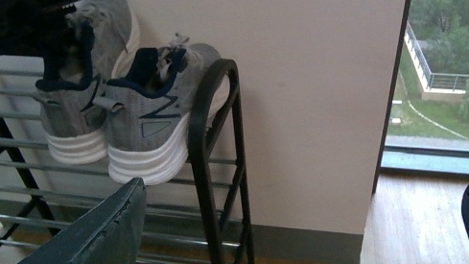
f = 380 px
Query: Do I correct left or right to get aligned with the matching grey knit sneaker @ 104,22?
a: right
b: left
Result: b
Query: How far is the matching grey knit sneaker @ 104,22 beyond where the jaws currently end, along the gripper axis?
a: 60.1 cm
b: 107.7 cm
c: 193.1 cm
d: 33.5 cm
Result: d
